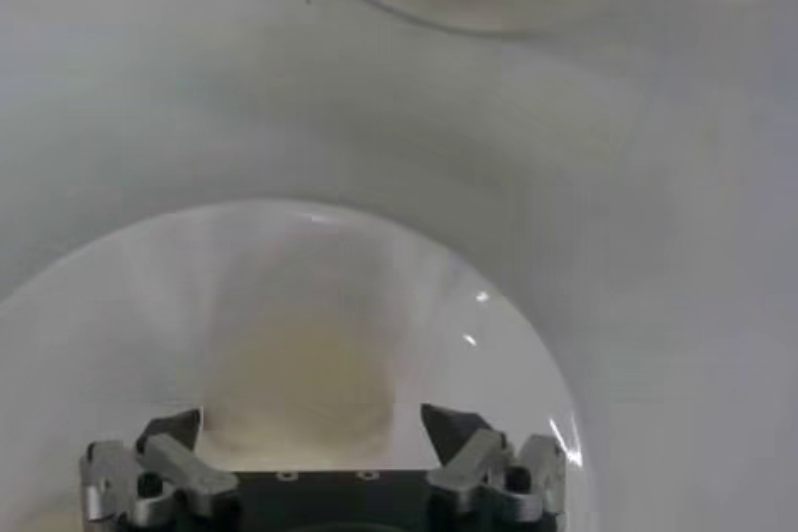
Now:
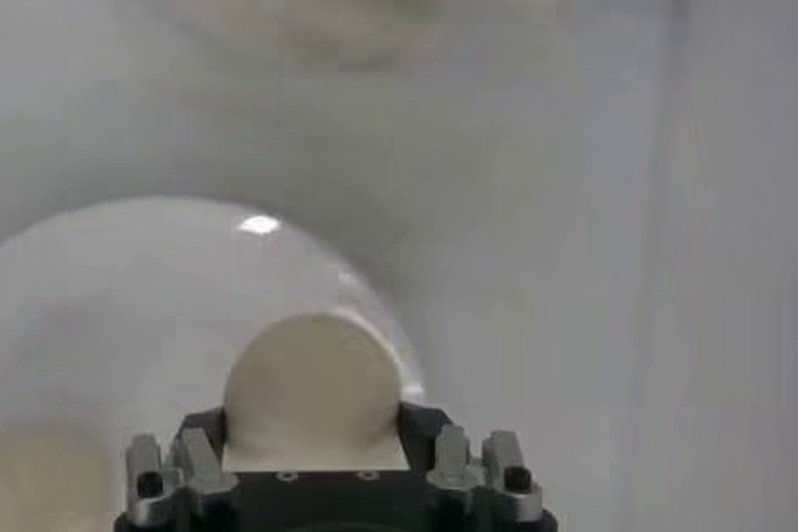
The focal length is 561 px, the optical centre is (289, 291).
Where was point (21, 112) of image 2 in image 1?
[94, 77]
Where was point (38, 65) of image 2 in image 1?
[118, 14]
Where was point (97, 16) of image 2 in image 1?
out of view
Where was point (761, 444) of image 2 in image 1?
out of view
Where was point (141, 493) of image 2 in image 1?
on the gripper
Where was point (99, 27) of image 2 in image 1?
out of view
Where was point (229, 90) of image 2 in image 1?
[361, 59]
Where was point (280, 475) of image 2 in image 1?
on the gripper
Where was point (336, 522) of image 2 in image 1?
on the gripper
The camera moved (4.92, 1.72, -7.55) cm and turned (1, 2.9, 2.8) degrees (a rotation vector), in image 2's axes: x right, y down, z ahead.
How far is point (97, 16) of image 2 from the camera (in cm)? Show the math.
In image 1: out of view, so can't triangulate
Estimated depth ≈ 30.6 cm
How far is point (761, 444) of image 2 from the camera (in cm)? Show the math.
In image 1: out of view, so can't triangulate
Estimated depth ≈ 45.1 cm
